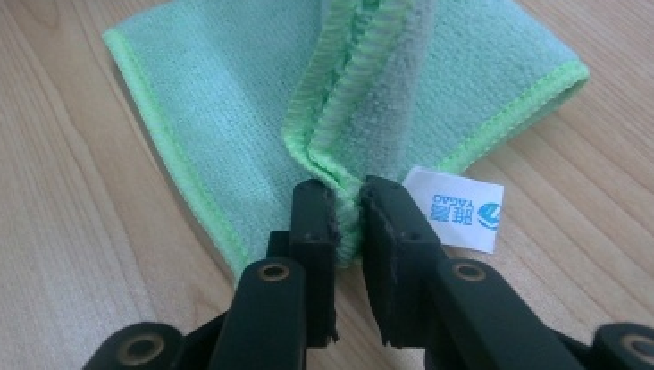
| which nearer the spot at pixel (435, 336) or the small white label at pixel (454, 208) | the spot at pixel (435, 336) |
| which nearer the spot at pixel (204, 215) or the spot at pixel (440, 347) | the spot at pixel (440, 347) |
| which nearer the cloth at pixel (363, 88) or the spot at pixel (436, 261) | the spot at pixel (436, 261) |
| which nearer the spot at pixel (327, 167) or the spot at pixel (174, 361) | the spot at pixel (174, 361) |
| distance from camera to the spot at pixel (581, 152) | 13.0 cm |
